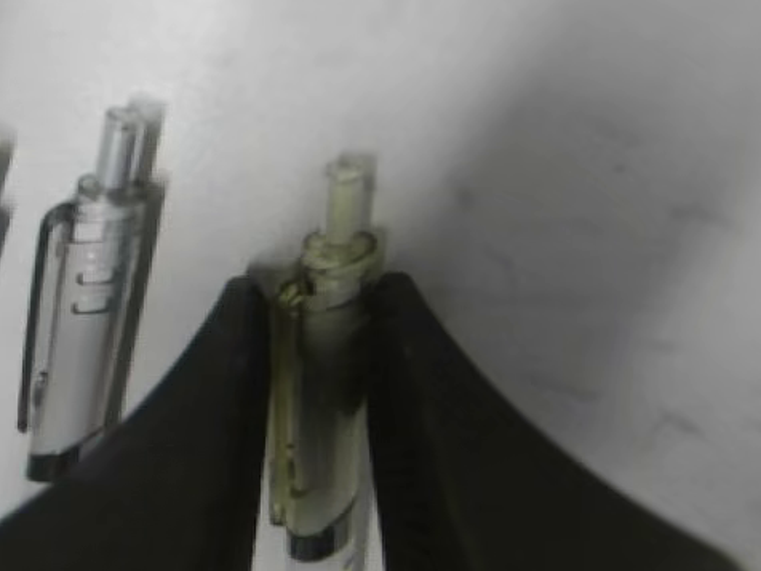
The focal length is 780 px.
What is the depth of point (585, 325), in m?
0.114
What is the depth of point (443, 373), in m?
0.090
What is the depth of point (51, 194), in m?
0.115
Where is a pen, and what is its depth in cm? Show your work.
Position in the image: (87, 290)
Endpoints: (31, 284), (139, 299)
Size in pixels = √((139 - 31)² + (299 - 284)²) = 109 px
True size ≈ 1.6 cm
Distance from the camera = focal length · true size / size in pixels = 780 · 1.6 / 109 = 11.4 cm
